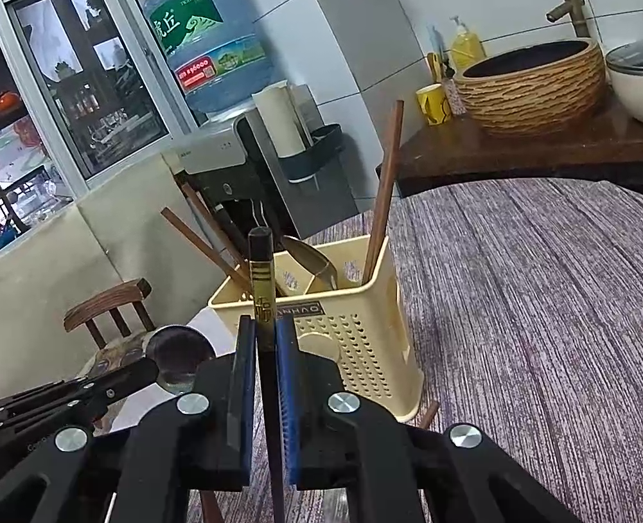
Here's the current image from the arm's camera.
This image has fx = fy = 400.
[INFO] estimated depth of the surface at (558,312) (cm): 34.5
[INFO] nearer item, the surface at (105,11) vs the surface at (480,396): surface at (480,396)
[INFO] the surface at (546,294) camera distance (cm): 37.2
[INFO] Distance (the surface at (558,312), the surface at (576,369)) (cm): 7.6
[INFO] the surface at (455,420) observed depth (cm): 30.3
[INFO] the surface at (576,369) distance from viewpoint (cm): 28.4
